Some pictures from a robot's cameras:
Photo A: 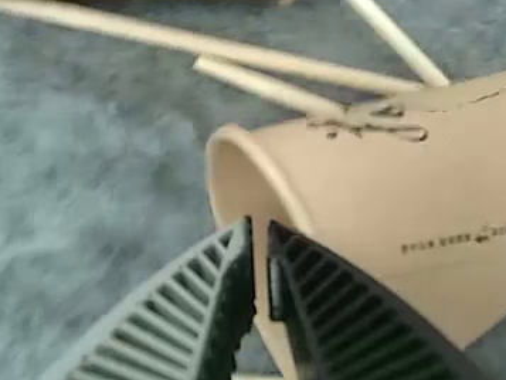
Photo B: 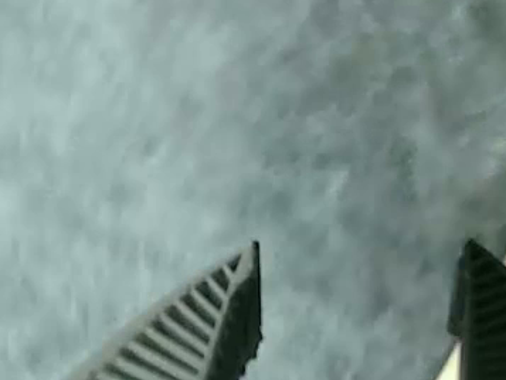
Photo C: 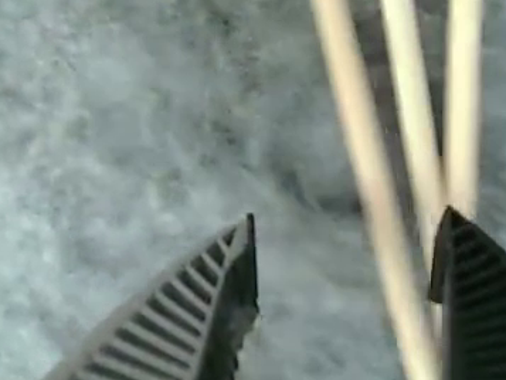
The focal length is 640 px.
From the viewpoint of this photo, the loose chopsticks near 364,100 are 14 centimeters away.
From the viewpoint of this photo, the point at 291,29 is 14 centimeters away.
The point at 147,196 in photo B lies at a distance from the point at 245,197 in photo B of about 2 centimeters.
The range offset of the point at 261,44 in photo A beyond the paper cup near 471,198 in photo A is 6 centimeters.
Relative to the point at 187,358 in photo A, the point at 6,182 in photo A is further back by 9 centimeters.
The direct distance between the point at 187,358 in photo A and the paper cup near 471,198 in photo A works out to 8 centimeters.
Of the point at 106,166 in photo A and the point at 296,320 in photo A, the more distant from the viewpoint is the point at 106,166 in photo A.
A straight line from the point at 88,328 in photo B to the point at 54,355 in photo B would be 1 centimeter long.
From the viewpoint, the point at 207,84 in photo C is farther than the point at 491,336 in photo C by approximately 5 centimeters.
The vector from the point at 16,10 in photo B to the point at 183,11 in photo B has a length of 4 centimeters.
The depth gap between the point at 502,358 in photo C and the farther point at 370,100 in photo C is 5 centimeters.
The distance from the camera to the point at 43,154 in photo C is 15 centimeters.
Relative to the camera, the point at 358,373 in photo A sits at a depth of 9 centimeters.
